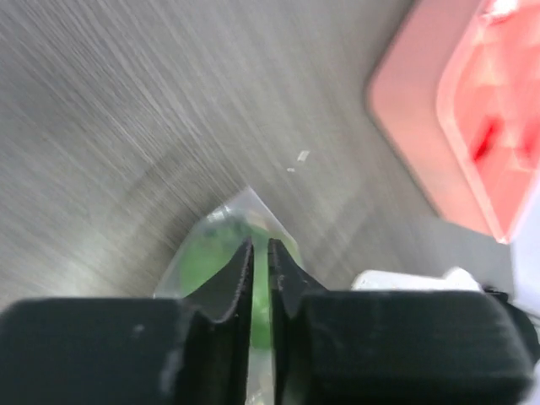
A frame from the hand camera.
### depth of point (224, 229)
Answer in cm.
25.7 centimetres, roughly.

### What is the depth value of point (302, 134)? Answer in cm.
Approximately 28.9 centimetres.

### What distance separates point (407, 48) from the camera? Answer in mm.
I'd estimate 299 millimetres.

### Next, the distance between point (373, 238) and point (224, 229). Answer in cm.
About 21.1 centimetres, straight-line.

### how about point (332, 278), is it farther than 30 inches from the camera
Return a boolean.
false

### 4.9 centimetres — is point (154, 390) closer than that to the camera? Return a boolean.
true

